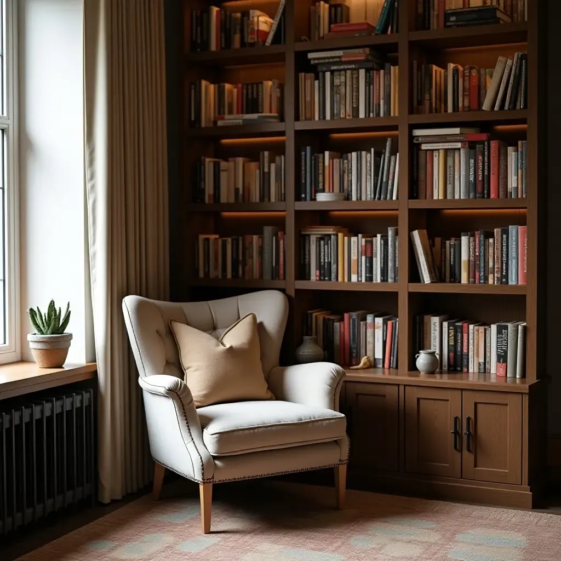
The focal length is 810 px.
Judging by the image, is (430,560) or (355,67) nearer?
(430,560)

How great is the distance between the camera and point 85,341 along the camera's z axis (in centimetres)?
380

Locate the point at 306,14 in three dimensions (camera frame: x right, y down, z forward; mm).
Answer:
(138, -1409, 4297)

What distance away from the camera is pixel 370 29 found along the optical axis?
413cm

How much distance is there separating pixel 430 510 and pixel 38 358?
189 cm

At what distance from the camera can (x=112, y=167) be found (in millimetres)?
3768

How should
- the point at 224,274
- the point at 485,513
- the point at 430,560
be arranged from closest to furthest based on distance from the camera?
the point at 430,560, the point at 485,513, the point at 224,274

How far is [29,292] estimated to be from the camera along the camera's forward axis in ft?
12.8

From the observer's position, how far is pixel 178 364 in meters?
3.86

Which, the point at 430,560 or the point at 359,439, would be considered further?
the point at 359,439

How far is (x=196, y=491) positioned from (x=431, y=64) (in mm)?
2451

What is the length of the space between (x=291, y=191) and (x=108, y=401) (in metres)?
1.41

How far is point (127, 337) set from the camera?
3924 mm

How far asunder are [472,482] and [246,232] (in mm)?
1861

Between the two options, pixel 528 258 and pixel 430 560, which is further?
pixel 528 258

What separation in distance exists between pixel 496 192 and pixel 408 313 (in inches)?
28.5

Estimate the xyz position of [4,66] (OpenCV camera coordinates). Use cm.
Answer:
(-128, -100, 378)

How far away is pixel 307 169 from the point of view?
4234mm

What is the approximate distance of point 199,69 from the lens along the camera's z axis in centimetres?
452

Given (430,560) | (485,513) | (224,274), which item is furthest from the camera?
(224,274)

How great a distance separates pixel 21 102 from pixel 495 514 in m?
2.90

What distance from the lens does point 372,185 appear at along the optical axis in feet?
13.5

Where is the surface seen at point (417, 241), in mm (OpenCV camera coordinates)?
(675, -191, 4008)
